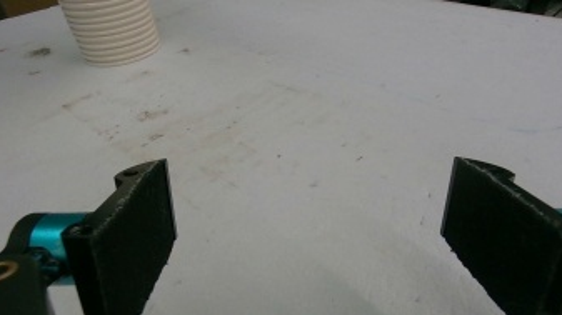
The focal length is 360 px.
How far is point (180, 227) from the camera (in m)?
0.170
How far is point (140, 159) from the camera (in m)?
0.213
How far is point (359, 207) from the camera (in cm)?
17.0
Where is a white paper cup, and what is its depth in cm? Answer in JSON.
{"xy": [112, 24], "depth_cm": 30.2}
